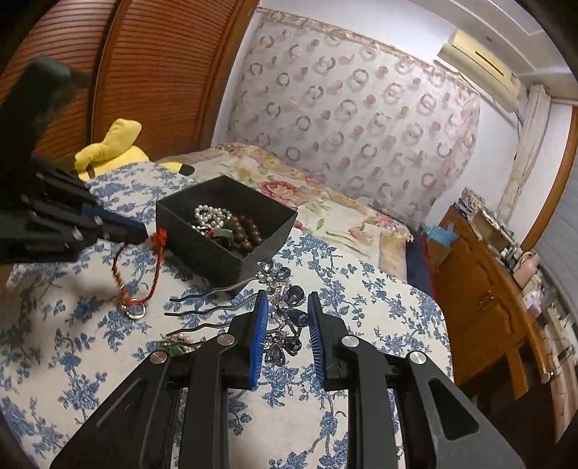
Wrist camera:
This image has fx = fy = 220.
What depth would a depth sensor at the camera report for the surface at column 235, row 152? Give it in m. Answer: 1.24 metres
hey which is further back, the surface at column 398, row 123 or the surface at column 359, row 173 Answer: the surface at column 359, row 173
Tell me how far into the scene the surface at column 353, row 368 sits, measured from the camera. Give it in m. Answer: 0.07 metres
